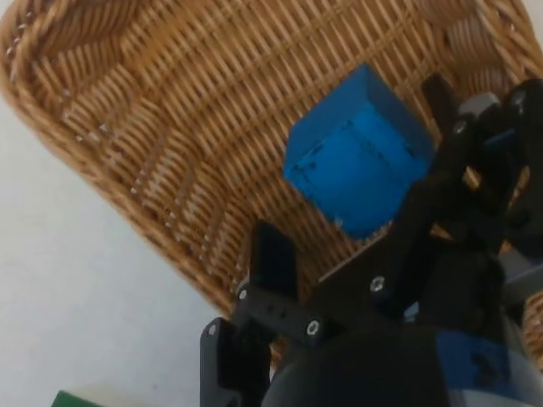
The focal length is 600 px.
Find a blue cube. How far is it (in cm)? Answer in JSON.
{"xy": [358, 162], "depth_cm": 25.4}
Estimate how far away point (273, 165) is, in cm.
31.8
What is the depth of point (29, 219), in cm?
37.6
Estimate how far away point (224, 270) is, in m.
0.314
